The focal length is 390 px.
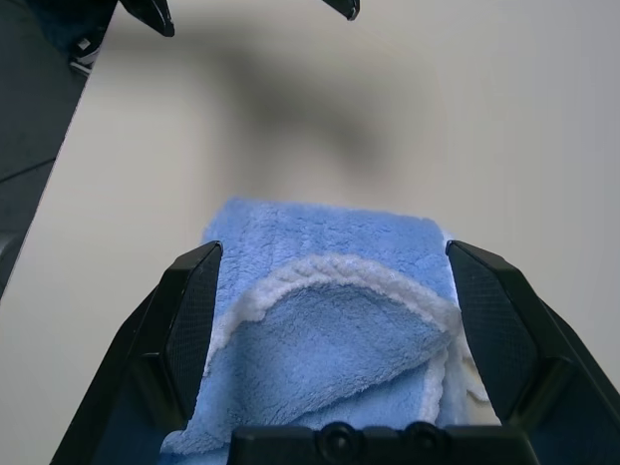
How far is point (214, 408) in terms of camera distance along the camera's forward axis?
152mm

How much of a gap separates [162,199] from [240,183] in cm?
4.6

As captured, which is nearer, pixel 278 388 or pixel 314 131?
pixel 278 388

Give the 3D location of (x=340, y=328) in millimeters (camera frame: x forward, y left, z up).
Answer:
(155, -12, -38)

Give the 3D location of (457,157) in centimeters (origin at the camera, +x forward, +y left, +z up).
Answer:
(25.4, -9.4, 4.8)

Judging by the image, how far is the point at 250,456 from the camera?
0.062m

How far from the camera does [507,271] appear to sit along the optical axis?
98 mm

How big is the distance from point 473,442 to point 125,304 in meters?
0.184

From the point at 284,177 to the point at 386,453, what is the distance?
0.631 ft

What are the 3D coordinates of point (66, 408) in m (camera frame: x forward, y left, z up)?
(0.178, 0.113, -0.082)

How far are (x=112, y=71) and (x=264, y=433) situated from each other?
0.893 feet

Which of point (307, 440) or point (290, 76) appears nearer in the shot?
point (307, 440)

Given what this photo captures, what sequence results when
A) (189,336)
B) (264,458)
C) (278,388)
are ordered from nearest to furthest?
(264,458), (189,336), (278,388)

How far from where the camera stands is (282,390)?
0.150 m

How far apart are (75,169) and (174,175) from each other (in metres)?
0.058

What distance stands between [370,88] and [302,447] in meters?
0.254

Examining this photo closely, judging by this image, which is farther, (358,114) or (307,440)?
(358,114)

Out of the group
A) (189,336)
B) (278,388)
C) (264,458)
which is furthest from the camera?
(278,388)

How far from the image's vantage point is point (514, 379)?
0.083 meters

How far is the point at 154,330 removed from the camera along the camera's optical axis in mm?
86

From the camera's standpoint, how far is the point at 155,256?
8.36 inches

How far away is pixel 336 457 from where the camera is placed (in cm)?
6.0

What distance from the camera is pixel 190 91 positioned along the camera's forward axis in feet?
0.851
